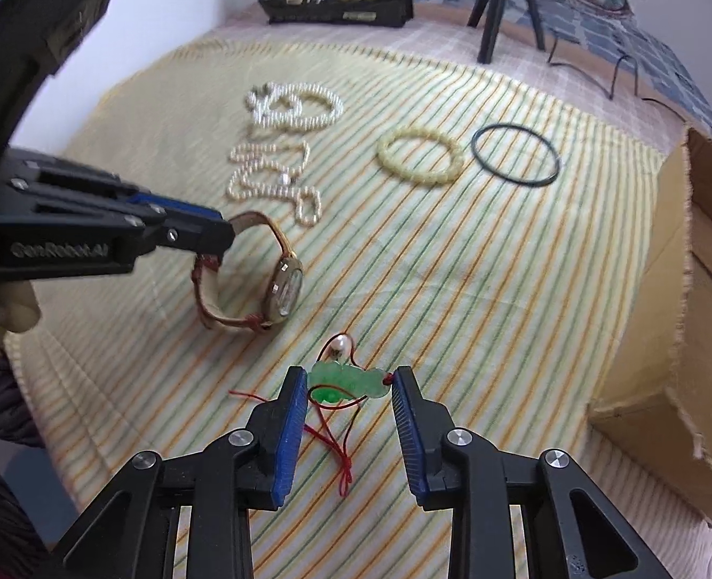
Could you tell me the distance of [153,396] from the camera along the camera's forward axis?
0.503 ft

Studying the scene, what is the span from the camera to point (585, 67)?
285 mm

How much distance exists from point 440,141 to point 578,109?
0.565 ft

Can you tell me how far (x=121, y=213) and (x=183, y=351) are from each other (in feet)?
0.320

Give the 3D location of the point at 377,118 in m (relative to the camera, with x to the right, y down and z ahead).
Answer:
(0.017, -0.134, 0.233)

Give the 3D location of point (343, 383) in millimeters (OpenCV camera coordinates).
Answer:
(-4, 35, 119)

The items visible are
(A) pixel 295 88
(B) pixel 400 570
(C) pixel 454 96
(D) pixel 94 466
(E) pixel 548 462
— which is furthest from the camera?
(A) pixel 295 88

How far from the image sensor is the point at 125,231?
82 mm

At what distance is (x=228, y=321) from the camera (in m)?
0.148

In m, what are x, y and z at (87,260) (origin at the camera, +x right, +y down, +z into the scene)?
(-0.080, -0.009, 0.074)

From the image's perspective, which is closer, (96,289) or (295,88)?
(96,289)

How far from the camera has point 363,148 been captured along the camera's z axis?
21.7 cm

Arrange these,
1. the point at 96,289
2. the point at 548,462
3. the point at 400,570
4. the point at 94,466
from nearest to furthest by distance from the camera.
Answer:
the point at 548,462
the point at 400,570
the point at 94,466
the point at 96,289

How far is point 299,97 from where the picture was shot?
0.261m

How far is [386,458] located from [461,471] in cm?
7.5

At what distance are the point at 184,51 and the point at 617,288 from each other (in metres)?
0.613

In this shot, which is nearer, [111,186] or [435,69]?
[111,186]

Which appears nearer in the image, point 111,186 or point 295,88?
point 111,186

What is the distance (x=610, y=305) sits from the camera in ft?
0.489

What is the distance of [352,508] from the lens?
12.3 centimetres

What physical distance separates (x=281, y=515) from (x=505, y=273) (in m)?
0.166

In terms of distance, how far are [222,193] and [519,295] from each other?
20.1 cm

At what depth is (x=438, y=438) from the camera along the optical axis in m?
0.076
